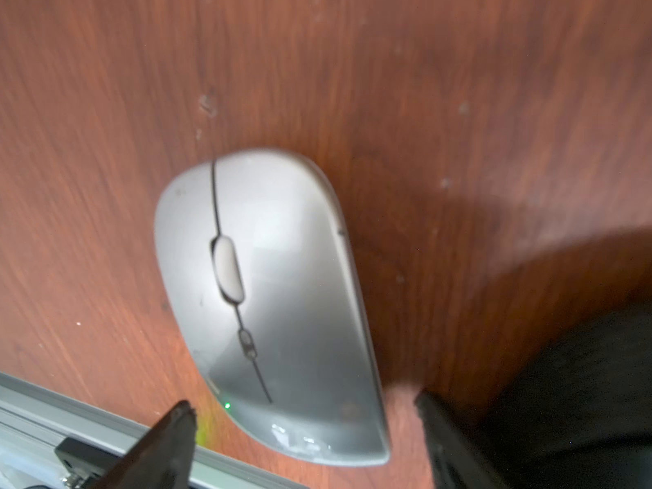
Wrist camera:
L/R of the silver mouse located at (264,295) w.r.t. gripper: left
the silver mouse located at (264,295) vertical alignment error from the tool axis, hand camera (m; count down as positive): -0.05
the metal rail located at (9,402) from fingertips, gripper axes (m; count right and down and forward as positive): -0.24, 0.11, 0.08
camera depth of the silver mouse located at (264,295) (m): 0.07
